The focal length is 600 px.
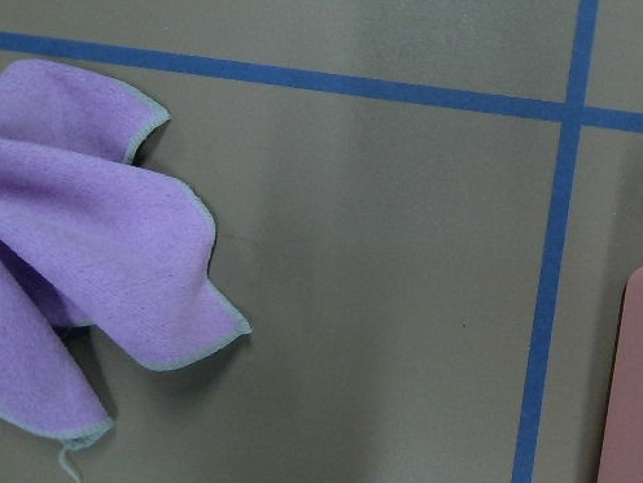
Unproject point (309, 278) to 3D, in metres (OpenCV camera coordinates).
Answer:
(-0.006, 0.020, 0.319)

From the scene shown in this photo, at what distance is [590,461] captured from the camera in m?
0.295

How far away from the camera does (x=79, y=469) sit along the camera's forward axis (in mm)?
326

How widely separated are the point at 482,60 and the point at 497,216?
83 mm

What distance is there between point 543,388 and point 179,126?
23.9 cm

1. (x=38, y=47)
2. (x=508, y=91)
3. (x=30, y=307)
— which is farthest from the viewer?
(x=38, y=47)

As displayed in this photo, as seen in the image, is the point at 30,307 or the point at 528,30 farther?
the point at 528,30

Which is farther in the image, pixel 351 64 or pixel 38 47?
pixel 38 47

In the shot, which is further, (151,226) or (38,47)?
(38,47)

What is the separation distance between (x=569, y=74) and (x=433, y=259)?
0.120 meters

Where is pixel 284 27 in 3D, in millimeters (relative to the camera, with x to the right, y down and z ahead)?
(-20, -115, 330)

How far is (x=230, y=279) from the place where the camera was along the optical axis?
32.5cm

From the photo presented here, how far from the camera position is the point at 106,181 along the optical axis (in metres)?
0.310

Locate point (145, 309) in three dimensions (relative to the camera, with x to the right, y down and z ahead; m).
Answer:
(-0.081, 0.032, 0.283)

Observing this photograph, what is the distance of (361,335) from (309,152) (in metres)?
0.101

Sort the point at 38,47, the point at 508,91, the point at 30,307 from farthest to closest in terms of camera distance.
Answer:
the point at 38,47
the point at 508,91
the point at 30,307

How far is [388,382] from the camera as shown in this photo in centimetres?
30.9

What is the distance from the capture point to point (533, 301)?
0.303 m

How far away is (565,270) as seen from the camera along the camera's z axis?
0.303 metres

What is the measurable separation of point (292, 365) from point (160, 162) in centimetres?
13.2

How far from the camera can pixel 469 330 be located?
0.306 meters

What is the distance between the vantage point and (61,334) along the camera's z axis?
13.10 inches
